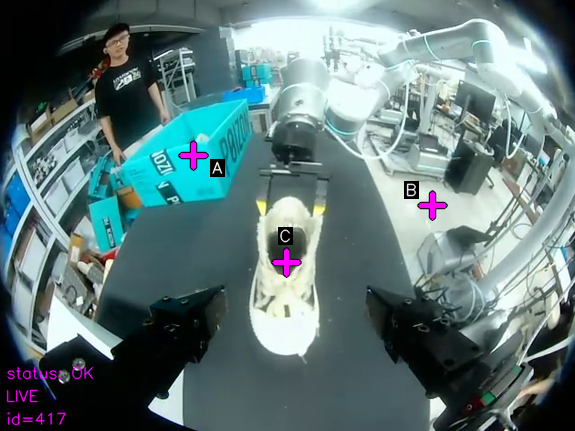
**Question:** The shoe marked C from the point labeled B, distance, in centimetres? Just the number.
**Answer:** 170.4

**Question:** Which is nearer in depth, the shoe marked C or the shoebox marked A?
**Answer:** shoe

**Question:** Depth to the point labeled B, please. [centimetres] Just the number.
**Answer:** 136.2

